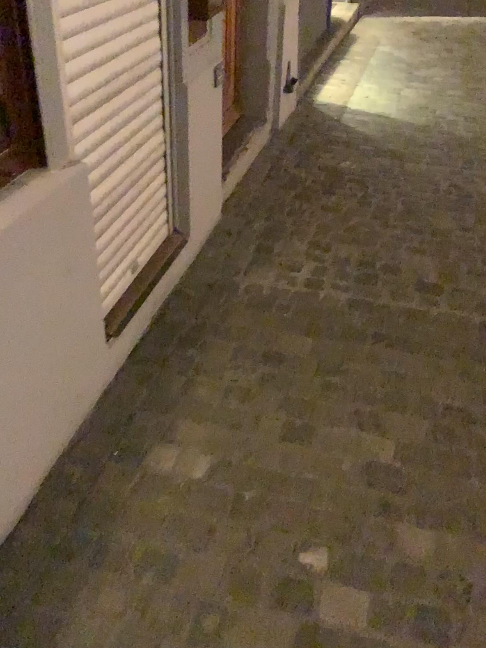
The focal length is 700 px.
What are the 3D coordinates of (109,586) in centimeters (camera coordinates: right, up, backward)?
(-28, -55, -147)

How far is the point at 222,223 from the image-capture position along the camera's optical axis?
304 cm

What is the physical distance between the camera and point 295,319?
2412 millimetres

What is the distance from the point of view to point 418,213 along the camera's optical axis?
3.27 m

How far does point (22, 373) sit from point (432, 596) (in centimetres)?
100

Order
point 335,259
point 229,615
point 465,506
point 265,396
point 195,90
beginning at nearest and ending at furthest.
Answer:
point 229,615
point 465,506
point 265,396
point 195,90
point 335,259

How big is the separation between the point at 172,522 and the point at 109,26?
4.19 ft

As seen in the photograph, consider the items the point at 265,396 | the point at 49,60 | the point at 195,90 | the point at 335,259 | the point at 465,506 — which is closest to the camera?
the point at 49,60

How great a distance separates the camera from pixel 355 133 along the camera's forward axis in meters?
4.26

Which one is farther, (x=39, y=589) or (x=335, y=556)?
(x=335, y=556)

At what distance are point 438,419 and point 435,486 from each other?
0.27m

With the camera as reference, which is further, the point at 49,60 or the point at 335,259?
the point at 335,259

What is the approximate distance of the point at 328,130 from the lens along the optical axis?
428cm

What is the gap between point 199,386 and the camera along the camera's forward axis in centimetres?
208

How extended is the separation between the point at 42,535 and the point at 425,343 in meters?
1.36

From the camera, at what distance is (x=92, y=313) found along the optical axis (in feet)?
6.22

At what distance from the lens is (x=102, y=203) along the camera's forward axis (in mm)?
1978

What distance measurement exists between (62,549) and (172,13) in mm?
1678

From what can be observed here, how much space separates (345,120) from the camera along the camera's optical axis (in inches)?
177

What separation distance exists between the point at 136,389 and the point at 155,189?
734mm

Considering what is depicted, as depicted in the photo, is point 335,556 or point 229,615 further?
point 335,556

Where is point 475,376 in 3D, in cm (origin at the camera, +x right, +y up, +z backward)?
(73, -16, -219)

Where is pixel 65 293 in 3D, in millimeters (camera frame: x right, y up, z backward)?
(-427, 74, -1704)
